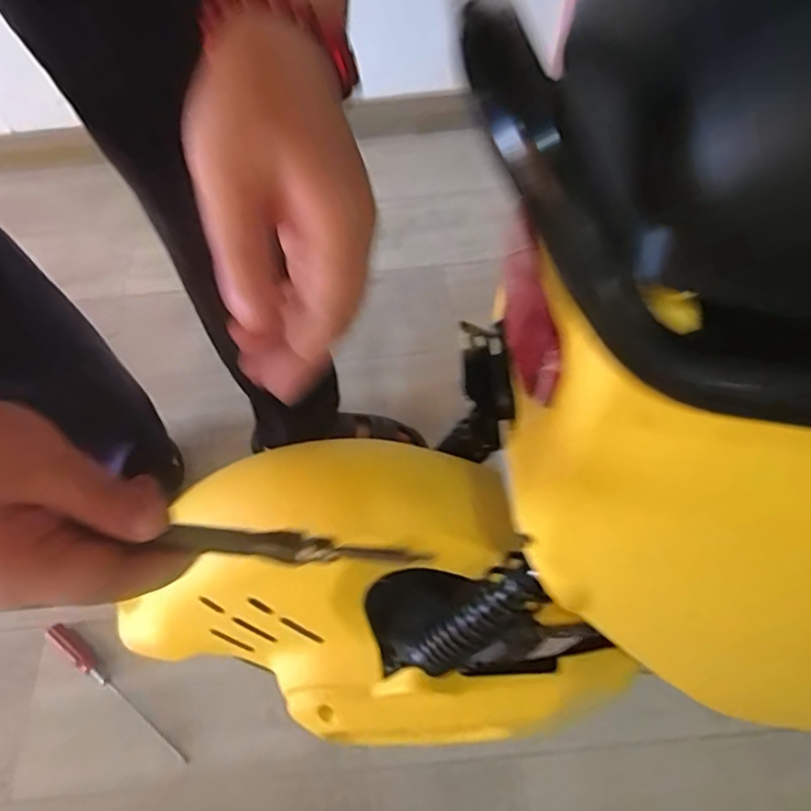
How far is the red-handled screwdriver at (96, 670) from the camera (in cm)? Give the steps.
Opposite edges: (50, 626), (189, 761)
Physical size parallel to the image plane ≈ 24.4 cm
Size in pixels = √((189 − 50)² + (761 − 626)²) = 194 px
Focal length ≈ 580 px
Distance = focal length × physical size / size in pixels = 580 × 24.4 / 194 = 72.9 cm
